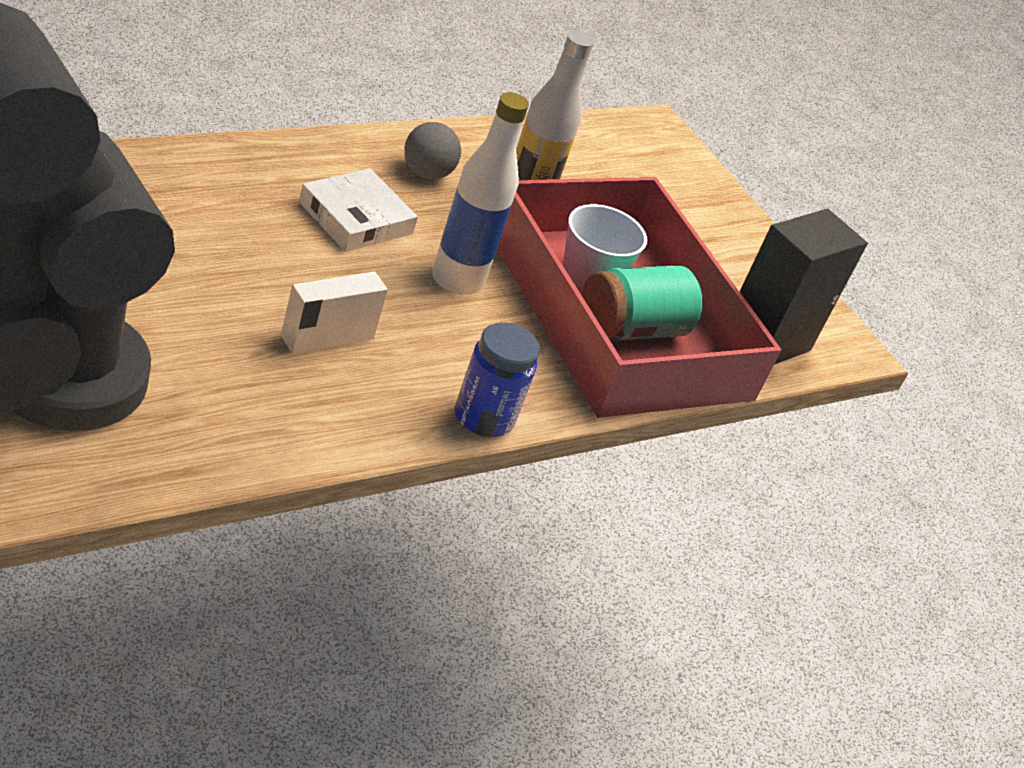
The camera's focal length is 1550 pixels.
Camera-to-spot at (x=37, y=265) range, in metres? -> around 1.3 metres
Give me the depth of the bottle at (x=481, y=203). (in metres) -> around 1.6 metres
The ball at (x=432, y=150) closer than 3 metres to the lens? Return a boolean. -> true
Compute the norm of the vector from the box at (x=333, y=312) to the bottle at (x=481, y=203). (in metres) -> around 0.2 metres
